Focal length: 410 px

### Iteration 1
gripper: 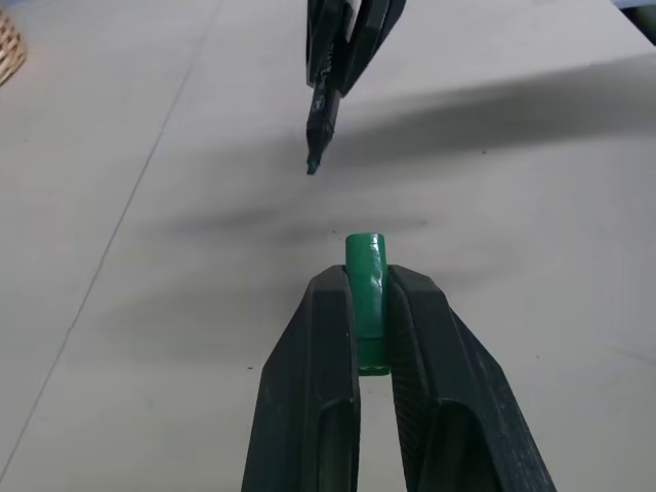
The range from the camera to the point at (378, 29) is 162 millimetres.
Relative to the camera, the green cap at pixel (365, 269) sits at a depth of 95 millimetres.
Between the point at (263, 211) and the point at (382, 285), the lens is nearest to the point at (382, 285).

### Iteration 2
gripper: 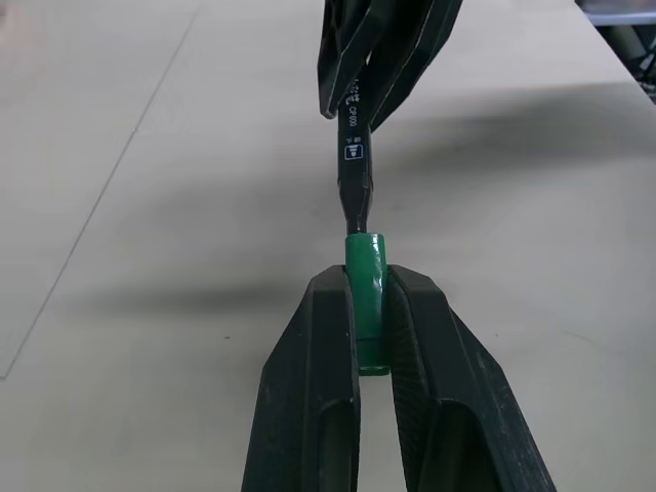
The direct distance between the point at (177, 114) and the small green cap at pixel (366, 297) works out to 269 millimetres.

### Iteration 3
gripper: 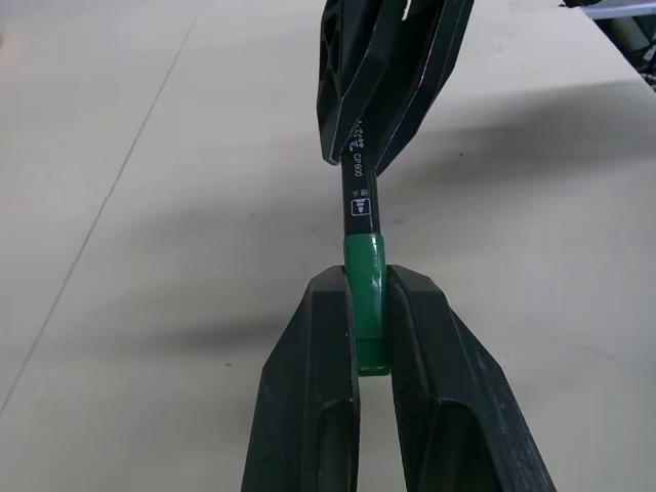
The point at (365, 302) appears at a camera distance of 93 millimetres.
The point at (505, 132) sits 259 millimetres from the camera.
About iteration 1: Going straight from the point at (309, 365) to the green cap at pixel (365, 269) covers 35 millimetres.
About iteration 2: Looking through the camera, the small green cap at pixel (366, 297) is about 93 millimetres away.
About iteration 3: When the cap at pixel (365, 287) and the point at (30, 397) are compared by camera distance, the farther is the point at (30, 397).
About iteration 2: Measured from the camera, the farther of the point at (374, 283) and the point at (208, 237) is the point at (208, 237).
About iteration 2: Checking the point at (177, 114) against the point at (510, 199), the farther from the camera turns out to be the point at (177, 114).
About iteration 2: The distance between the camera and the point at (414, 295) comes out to 79 millimetres.
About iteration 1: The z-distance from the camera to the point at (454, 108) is 275 millimetres.
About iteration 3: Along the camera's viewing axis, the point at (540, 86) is 290 millimetres out.
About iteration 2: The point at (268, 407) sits 61 millimetres from the camera.
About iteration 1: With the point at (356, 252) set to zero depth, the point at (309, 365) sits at -33 millimetres.
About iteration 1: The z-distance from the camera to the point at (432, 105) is 280 millimetres.
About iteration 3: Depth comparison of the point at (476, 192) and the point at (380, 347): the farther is the point at (476, 192).
